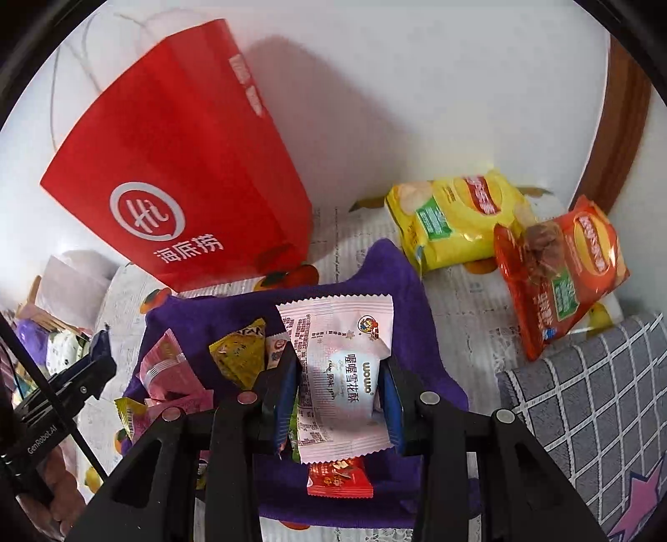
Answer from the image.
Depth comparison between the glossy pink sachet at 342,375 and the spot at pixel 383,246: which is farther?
spot at pixel 383,246
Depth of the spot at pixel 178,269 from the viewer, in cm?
27.6
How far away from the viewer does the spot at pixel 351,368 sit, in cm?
9.6
